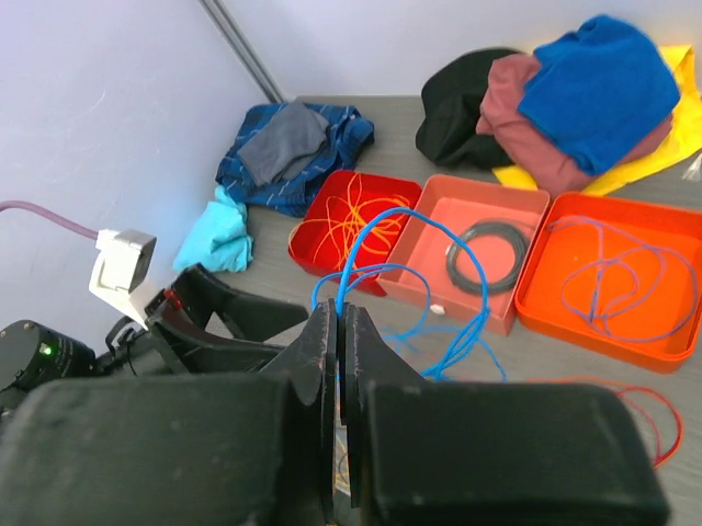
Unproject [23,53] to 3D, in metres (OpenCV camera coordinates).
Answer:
(-0.490, -0.312, 0.634)

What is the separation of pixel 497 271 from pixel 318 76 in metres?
0.601

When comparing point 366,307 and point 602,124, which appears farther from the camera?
point 366,307

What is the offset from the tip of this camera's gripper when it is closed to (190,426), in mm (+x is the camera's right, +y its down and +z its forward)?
(-9, -6, -118)

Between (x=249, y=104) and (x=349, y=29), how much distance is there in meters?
0.328

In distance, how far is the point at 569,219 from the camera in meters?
0.600

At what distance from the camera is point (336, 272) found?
2.268ft

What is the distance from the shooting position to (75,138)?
715mm

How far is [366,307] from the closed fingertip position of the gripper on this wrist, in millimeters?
524

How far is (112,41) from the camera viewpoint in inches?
28.72

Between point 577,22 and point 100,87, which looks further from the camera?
point 100,87

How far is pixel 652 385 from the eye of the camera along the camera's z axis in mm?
476

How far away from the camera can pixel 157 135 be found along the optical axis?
32.85 inches

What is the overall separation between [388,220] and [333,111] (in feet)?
0.932

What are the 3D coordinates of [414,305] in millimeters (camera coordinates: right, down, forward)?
(91, 63, 638)

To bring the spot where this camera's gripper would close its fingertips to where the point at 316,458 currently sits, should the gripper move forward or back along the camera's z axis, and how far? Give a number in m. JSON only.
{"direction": "back", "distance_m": 0.093}

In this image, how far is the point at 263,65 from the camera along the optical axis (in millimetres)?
981

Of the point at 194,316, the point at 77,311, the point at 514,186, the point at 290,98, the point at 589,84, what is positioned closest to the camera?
the point at 194,316

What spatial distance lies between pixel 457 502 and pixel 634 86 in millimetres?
642

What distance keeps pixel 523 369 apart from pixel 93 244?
747mm

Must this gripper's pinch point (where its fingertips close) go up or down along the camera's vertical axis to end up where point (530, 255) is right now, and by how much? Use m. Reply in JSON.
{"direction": "up", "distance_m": 0.027}

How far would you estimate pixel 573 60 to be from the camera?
0.536 metres

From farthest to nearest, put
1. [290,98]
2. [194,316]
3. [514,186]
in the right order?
[290,98] → [514,186] → [194,316]

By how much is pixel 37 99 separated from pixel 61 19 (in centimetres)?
13.2

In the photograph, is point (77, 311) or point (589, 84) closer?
point (589, 84)

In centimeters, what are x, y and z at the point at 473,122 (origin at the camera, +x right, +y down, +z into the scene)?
(19.0, -22.1, 67.3)

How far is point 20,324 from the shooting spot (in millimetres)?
316
